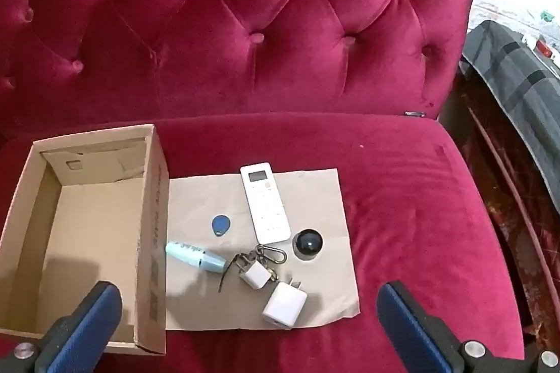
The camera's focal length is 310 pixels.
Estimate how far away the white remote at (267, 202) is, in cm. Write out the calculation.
Physical span: about 4.7 cm
Endpoints: (249, 207), (280, 199)
Apparent span = sqrt((280 - 249)^2 + (207 - 199)^2) = 32 px
Distance = focal length * physical span / apparent span = 310 * 4.7 / 32 = 45.5 cm
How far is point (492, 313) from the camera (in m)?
0.357
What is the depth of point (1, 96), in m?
0.512
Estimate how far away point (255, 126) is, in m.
0.568
